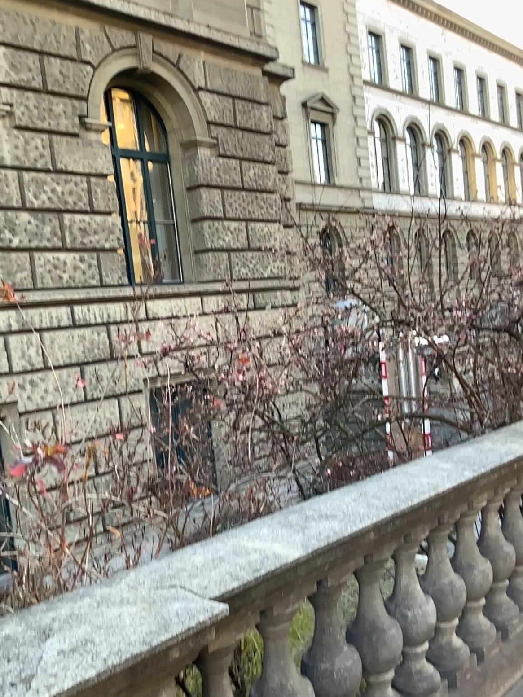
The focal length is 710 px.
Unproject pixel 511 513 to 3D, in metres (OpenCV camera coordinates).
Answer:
(1.17, 0.78, 3.30)

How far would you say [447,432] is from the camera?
4.45m

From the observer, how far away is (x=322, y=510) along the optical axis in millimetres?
2286

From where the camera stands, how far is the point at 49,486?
75.7 inches

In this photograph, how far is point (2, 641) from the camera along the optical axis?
1.45 meters

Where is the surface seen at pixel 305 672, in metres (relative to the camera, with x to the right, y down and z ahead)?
(0.14, 1.01, 2.21)

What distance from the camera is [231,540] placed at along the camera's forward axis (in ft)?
6.66

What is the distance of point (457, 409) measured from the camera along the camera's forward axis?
441 centimetres

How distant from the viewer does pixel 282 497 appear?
2.79 m

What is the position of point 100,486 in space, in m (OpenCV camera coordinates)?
(-0.45, 0.39, 1.99)

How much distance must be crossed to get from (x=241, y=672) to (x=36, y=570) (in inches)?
34.1

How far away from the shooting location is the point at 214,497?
2.49 meters

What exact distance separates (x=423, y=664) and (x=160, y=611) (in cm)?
156

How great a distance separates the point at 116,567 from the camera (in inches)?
74.4
